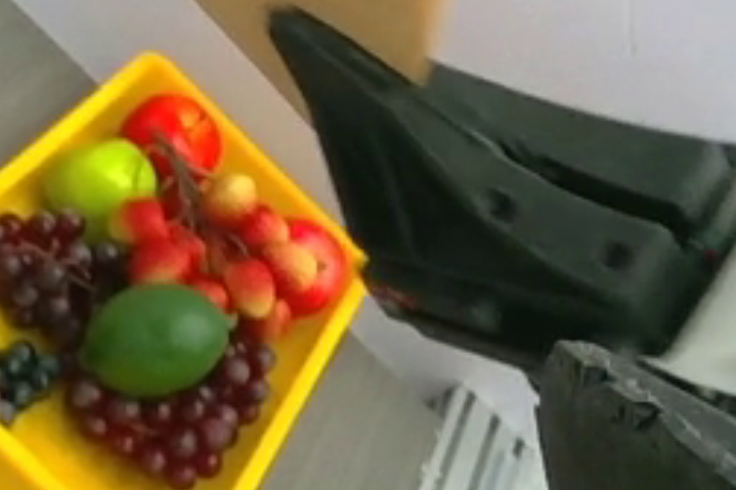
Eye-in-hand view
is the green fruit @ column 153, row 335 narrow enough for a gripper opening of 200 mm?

Yes

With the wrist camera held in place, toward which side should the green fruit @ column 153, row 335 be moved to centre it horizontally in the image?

Right

